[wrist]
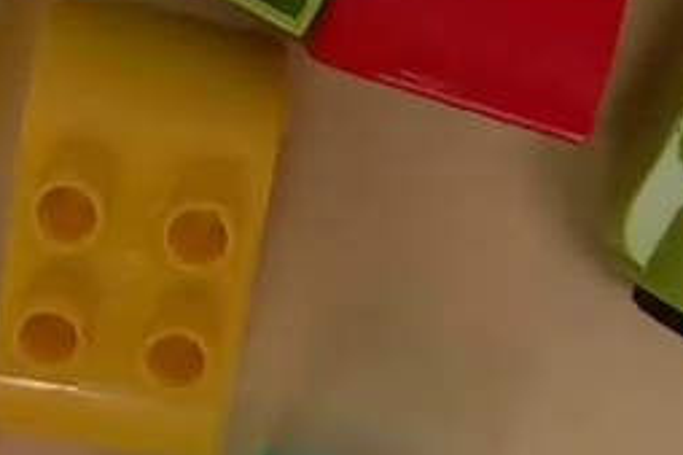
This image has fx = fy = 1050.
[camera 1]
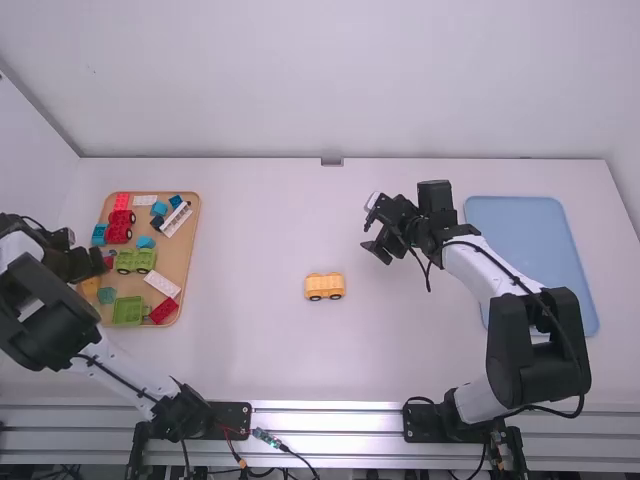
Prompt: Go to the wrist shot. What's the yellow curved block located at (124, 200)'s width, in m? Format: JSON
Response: {"result_m": 0.031}

